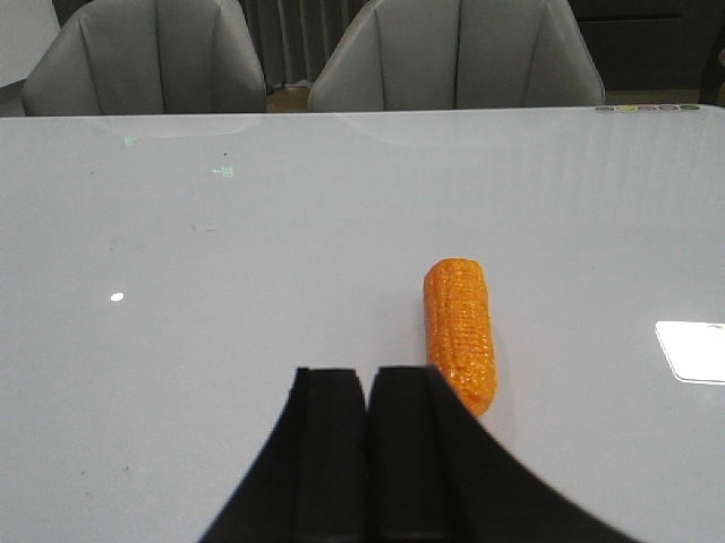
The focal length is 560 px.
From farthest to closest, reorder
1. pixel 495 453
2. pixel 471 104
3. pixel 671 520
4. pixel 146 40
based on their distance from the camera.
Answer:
pixel 146 40
pixel 471 104
pixel 671 520
pixel 495 453

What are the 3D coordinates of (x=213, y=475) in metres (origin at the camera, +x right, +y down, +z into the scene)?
(-0.077, 0.115, 0.298)

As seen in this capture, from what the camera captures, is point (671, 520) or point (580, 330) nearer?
point (671, 520)

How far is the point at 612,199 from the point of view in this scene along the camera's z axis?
0.551 m

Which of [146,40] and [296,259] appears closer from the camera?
[296,259]

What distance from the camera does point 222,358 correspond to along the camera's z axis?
14.93 inches

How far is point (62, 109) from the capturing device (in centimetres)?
112.1

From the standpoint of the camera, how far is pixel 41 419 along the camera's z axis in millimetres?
340

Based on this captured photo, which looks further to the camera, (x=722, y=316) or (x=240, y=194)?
(x=240, y=194)

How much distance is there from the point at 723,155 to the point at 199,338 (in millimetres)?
595

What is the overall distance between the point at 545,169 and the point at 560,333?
296 mm

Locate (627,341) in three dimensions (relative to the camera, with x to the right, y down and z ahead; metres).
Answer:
(0.177, 0.055, 0.371)

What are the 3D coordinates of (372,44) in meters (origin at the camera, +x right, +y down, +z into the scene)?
(0.023, -0.370, 0.969)

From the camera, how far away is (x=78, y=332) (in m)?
0.414

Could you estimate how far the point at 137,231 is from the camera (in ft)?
1.806

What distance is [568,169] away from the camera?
0.622m

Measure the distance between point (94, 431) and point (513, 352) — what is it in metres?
0.262

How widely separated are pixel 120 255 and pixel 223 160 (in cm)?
23.7

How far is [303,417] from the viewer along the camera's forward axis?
0.319 feet

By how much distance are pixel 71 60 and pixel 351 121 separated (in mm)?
671

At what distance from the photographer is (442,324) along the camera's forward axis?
33.9 cm

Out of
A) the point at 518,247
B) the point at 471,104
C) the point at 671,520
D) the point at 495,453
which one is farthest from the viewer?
the point at 471,104

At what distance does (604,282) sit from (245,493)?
0.406 meters
